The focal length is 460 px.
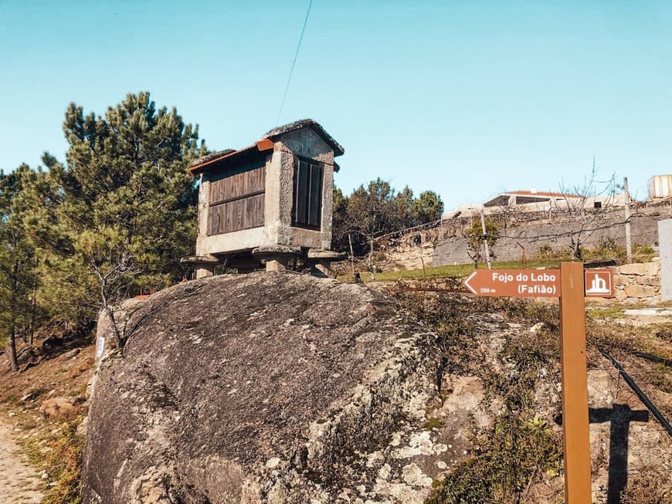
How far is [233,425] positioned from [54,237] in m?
12.6

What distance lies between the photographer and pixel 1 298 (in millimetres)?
17109

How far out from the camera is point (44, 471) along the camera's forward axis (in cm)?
792

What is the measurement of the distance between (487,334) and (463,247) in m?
17.0

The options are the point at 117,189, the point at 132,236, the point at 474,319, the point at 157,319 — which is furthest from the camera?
the point at 117,189

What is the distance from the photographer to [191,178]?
55.6 ft

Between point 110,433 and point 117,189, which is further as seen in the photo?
point 117,189

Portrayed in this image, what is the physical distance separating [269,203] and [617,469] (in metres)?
7.31

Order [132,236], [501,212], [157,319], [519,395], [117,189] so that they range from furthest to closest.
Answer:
1. [501,212]
2. [117,189]
3. [132,236]
4. [157,319]
5. [519,395]

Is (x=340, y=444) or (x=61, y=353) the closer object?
(x=340, y=444)

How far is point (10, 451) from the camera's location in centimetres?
932

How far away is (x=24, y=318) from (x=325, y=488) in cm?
1788

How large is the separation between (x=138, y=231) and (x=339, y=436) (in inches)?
481

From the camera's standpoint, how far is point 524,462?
14.3 ft

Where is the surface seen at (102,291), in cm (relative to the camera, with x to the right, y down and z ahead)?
(-419, 71, 825)

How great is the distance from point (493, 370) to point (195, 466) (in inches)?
128

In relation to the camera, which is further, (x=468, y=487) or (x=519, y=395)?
(x=519, y=395)

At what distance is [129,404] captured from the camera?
5.91 meters

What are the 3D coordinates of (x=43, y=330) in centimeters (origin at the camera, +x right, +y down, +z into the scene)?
(-1448, 390, 2281)

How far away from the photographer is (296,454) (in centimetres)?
403

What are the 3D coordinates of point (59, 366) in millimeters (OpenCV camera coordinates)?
(-9743, 4033, 16250)

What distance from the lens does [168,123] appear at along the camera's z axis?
1798cm

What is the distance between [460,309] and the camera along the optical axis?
6.43 m
